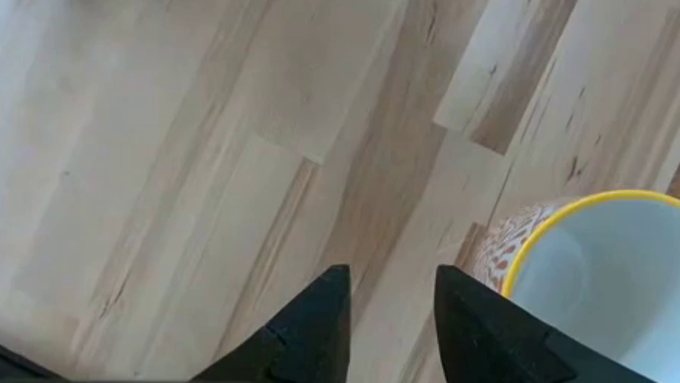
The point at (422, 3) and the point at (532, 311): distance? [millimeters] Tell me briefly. About 179 mm, straight-line.
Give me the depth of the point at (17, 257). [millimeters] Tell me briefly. Depth: 282 mm.
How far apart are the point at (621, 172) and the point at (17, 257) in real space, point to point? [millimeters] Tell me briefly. Roughly 342 mm in a straight line.
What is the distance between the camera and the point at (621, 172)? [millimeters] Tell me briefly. Maybe 260 mm.
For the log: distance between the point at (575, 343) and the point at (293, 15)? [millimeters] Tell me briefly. 247 mm
